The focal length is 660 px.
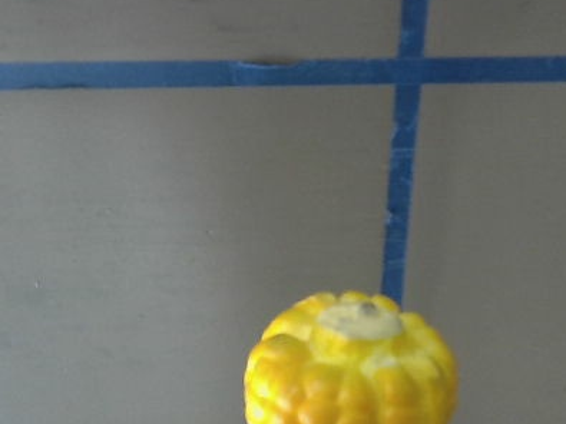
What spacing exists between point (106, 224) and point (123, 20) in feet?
0.264

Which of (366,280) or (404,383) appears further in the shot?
(366,280)

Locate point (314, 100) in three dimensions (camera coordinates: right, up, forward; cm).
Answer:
(1.2, 4.2, 25.5)

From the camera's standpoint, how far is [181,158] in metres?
0.261

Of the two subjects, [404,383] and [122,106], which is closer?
[404,383]

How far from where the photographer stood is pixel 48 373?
0.297m

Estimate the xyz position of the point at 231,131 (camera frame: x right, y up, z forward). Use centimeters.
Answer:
(-2.0, 3.1, 25.8)

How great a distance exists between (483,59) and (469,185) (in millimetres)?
51

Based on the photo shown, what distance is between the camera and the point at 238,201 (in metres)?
0.269

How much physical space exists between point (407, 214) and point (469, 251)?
0.108ft

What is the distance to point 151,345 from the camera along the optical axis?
293mm

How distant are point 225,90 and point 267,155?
3.0 cm

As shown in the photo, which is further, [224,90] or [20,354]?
[20,354]

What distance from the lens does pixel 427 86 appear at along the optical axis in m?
0.254

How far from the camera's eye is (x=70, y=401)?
0.303 m

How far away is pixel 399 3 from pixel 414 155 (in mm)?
59

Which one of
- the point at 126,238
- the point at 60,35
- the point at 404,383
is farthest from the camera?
the point at 126,238

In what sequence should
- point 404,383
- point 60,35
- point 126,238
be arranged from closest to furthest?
point 404,383, point 60,35, point 126,238

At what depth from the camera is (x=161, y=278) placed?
0.920ft

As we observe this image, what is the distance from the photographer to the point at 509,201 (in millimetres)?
274

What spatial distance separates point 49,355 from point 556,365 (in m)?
0.231

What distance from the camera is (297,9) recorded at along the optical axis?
242 mm

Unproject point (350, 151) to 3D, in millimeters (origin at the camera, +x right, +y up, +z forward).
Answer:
(27, 24, 263)
